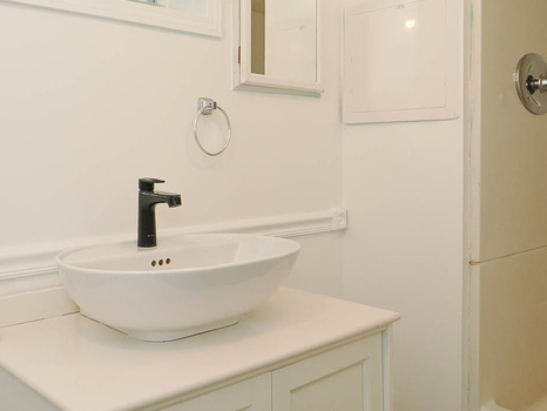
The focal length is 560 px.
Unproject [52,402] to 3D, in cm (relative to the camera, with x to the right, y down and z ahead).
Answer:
(-36, 31, 90)

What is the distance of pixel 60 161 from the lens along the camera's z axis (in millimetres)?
1354

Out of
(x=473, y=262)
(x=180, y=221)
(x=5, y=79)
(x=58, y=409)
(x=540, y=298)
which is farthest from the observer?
(x=540, y=298)

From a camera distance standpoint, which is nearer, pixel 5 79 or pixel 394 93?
pixel 5 79

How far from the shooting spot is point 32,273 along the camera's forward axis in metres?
1.32

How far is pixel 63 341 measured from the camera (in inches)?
46.3

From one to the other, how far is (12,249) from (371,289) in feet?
4.35

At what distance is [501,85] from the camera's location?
6.60 feet

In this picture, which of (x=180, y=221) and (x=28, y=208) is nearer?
(x=28, y=208)

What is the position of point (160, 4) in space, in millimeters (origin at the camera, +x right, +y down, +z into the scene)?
(-376, -663, 1741)

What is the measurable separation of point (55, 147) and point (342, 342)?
32.5 inches

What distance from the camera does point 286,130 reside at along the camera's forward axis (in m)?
1.96

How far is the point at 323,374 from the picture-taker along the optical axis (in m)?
1.26

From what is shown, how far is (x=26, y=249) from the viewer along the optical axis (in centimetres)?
130

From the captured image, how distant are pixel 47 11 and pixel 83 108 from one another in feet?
0.85

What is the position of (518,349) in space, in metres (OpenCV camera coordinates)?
(0.87, 0.51, 2.19)

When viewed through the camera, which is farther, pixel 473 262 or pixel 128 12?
pixel 473 262

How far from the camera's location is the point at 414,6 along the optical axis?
1929 millimetres

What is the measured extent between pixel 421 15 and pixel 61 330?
1.51 meters

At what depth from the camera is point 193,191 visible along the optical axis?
167 cm

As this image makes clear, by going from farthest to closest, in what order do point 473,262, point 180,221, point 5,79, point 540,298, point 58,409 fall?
point 540,298 → point 473,262 → point 180,221 → point 5,79 → point 58,409

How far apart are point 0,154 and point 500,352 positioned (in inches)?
69.1

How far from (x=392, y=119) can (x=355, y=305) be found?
79cm
